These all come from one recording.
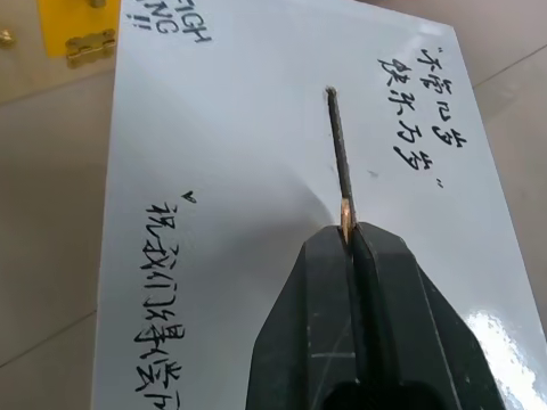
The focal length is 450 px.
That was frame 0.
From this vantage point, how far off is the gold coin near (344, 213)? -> Approx. 118 millimetres.
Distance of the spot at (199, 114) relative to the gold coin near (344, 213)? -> Approx. 49 millimetres.
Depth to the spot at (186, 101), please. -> Approx. 128 millimetres.
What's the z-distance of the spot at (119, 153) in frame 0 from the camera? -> Approx. 116 millimetres.
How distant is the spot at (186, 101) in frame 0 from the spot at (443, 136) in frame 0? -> Approx. 87 millimetres.
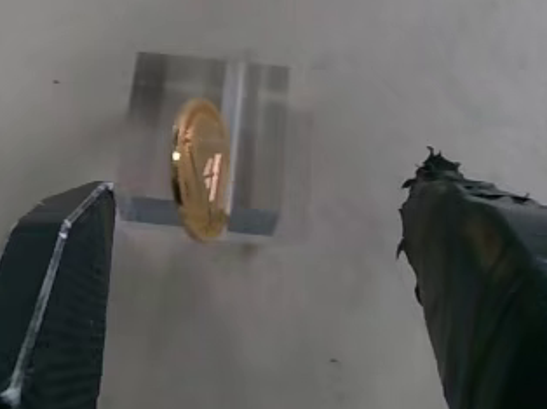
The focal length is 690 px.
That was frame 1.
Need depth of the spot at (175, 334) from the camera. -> Approx. 114 millimetres.
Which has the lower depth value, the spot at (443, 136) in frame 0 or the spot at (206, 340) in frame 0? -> The spot at (206, 340) in frame 0.
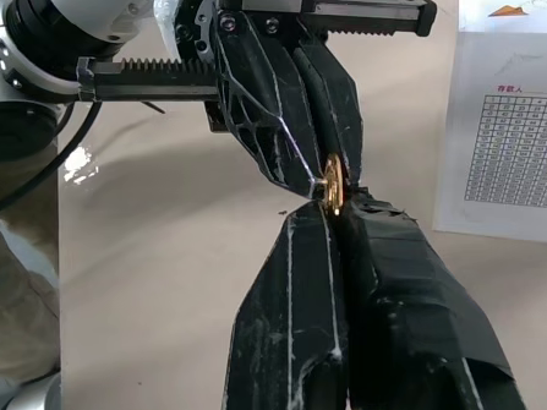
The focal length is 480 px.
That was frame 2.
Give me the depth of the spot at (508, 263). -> Approx. 284 millimetres.
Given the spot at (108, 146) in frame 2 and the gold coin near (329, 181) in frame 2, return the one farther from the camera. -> The spot at (108, 146) in frame 2.
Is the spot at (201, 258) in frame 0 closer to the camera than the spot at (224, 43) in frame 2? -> Yes.
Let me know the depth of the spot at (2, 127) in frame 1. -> Approx. 127 millimetres.
